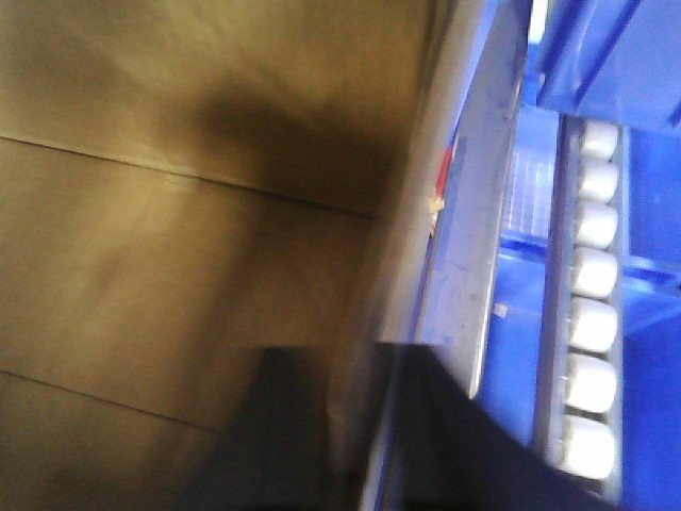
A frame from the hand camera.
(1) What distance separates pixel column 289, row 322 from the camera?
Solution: 11.3 in.
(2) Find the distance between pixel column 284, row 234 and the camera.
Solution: 12.3 in.
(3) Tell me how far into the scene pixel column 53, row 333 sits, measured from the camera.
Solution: 11.5 in.
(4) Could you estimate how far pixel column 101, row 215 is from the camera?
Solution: 12.7 in.
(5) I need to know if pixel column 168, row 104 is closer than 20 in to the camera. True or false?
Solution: True.
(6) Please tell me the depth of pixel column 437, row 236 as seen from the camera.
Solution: 12.7 in.
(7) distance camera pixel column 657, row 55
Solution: 12.6 in.
